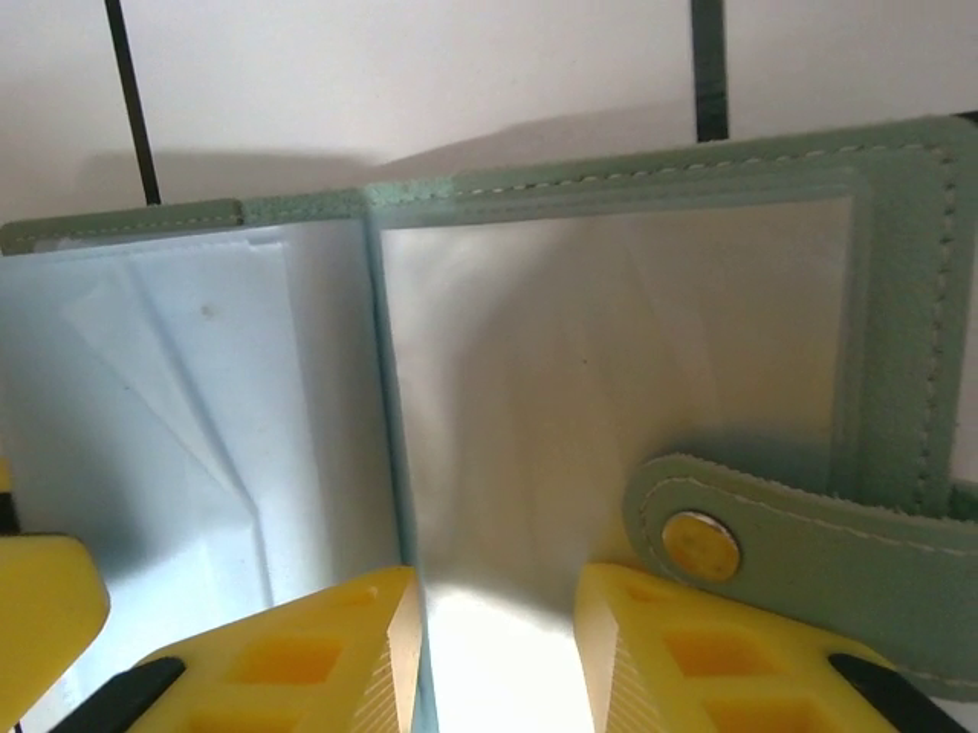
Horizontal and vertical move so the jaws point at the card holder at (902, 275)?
Right by 4cm and up by 5cm
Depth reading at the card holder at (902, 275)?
6cm
